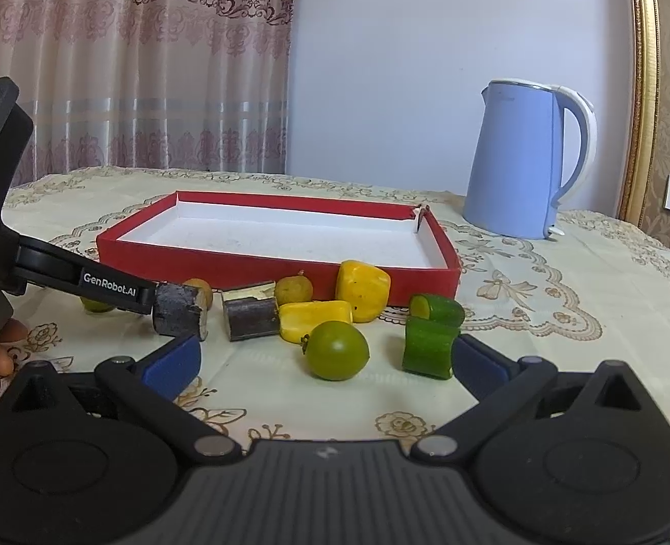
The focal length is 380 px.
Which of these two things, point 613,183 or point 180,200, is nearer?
point 180,200

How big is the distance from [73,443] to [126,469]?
0.013 meters

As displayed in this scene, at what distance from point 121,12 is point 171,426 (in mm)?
1199

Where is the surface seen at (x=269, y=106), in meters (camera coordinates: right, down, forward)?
(-0.265, -0.666, 1.417)

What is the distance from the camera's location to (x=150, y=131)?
1054 mm

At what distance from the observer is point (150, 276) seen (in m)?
0.301

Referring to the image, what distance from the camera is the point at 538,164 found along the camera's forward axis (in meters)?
0.478

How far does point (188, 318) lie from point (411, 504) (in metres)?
0.205

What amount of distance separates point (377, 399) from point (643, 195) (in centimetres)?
96.0

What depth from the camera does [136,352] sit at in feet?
0.695

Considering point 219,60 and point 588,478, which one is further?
point 219,60

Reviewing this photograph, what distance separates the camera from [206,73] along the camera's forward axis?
1112 millimetres

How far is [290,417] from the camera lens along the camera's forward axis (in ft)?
0.600

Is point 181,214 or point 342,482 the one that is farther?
point 181,214

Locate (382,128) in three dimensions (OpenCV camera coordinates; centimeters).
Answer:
(17.2, -51.2, 128.8)

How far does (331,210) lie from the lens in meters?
0.464

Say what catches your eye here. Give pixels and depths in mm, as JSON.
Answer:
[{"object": "smaller green fruit", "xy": [338, 349], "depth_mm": 205}]

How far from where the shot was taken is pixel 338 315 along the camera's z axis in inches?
9.56
